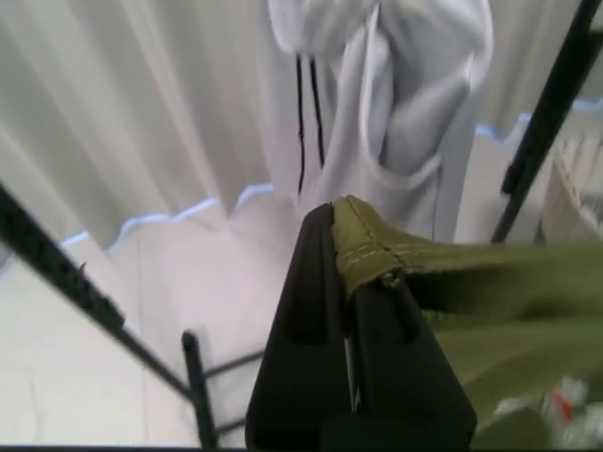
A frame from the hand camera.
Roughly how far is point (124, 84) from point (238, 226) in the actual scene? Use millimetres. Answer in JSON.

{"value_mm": 532}

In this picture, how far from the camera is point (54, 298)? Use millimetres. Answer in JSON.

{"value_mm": 1214}

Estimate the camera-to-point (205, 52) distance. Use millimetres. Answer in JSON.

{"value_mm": 1025}

